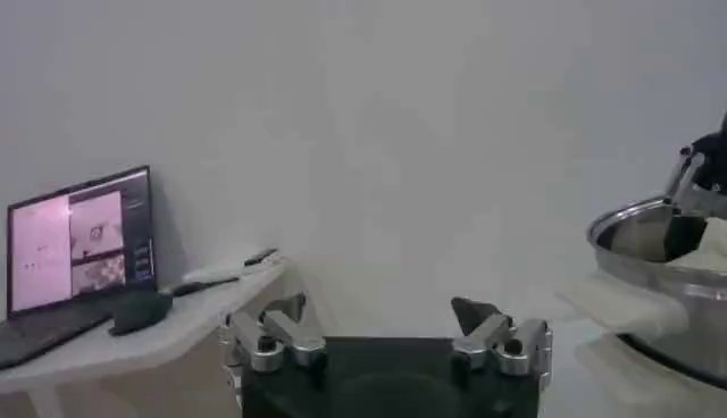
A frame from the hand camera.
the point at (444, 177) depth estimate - 0.648 metres
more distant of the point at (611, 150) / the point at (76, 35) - the point at (76, 35)
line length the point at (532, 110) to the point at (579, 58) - 0.099 metres
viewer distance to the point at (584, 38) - 0.565 metres
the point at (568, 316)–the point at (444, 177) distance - 0.310 metres
